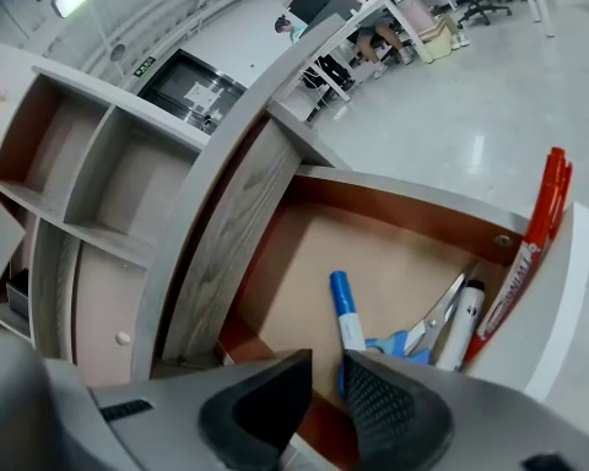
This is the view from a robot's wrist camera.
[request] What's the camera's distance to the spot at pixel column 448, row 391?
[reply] About 3 cm.
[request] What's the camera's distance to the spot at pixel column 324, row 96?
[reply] About 224 cm.
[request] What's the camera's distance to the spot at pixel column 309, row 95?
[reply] About 225 cm.
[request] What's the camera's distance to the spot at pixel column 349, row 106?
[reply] About 160 cm.
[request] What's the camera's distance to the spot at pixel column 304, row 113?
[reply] About 243 cm.
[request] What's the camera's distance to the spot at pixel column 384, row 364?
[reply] About 6 cm.
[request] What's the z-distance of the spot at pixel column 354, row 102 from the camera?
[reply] About 157 cm.
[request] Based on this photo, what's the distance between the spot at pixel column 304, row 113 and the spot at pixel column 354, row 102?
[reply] About 103 cm.
